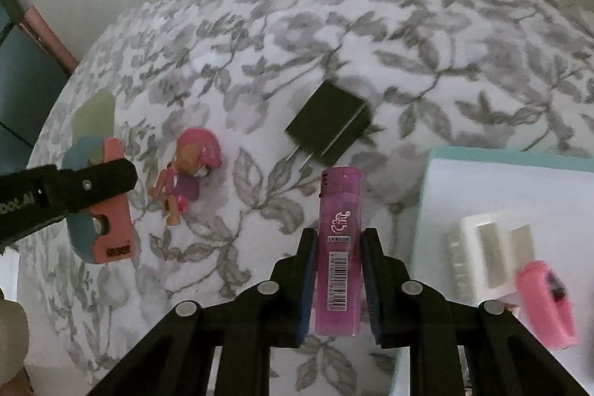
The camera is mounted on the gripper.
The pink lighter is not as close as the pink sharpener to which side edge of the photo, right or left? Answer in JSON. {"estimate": "right"}
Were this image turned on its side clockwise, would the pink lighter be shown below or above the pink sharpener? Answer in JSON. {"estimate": "above"}
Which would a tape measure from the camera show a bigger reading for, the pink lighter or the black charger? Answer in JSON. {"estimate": "the black charger"}
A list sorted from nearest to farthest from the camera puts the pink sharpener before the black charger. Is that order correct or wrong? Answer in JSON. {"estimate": "correct"}
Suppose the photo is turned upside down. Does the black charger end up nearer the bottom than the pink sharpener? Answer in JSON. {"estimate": "yes"}
